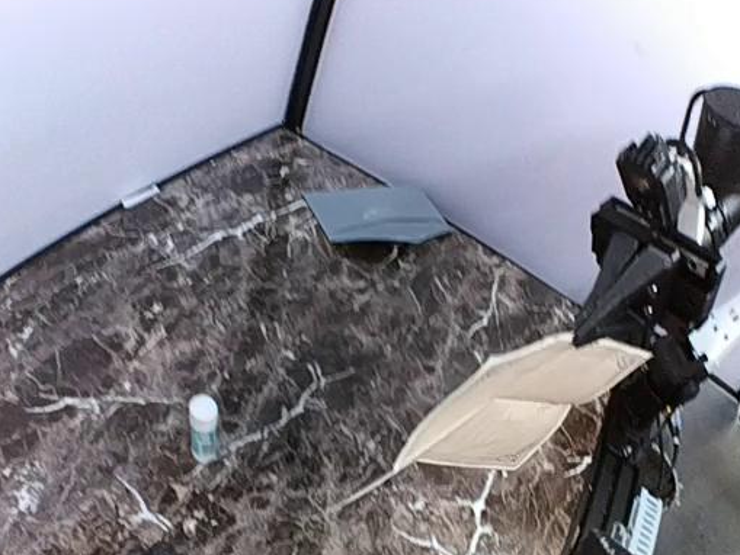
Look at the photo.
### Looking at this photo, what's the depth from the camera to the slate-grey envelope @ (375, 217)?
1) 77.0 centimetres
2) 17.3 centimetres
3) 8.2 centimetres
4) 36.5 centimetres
1

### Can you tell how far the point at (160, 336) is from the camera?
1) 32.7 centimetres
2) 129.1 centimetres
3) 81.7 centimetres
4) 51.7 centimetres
4

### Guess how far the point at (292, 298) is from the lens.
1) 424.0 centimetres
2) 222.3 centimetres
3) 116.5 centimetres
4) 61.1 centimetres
4

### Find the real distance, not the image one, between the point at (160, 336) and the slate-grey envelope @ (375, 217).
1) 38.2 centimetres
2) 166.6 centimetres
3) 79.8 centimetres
1

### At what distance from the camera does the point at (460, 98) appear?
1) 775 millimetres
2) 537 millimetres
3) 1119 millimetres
1

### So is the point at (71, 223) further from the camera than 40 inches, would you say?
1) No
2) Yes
1

